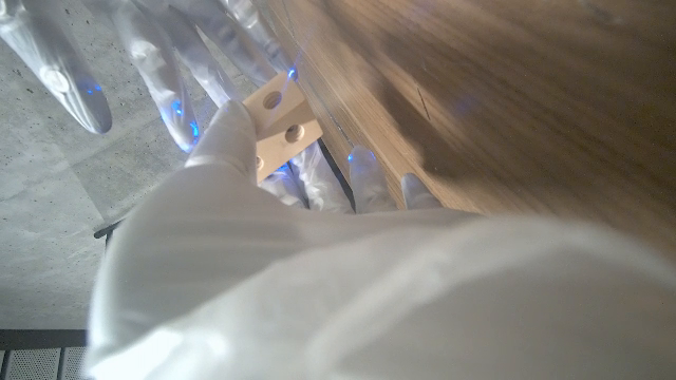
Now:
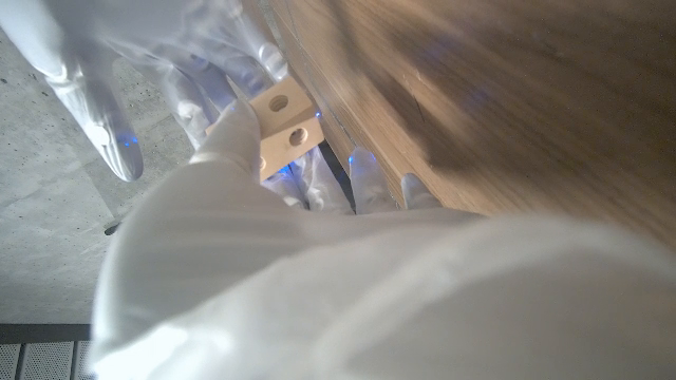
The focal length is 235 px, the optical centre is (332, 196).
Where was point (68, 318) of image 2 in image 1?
[55, 323]
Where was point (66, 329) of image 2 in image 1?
[52, 335]
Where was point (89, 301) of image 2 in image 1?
[77, 306]
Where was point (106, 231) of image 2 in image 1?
[95, 234]
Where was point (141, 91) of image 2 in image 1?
[132, 89]
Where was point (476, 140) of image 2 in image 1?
[490, 140]
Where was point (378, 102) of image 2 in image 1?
[378, 101]
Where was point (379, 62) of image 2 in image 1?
[380, 57]
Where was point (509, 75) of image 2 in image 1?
[535, 62]
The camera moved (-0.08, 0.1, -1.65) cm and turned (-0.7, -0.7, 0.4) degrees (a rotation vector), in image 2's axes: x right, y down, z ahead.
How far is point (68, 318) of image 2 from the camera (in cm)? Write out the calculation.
In image 1: (55, 323)
Lens distortion: small, but non-square pixels can throw off triangulation
Depth ~ 113.2 cm
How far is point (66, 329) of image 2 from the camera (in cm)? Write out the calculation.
In image 1: (52, 335)
Lens distortion: small, but non-square pixels can throw off triangulation
Depth ~ 115.7 cm
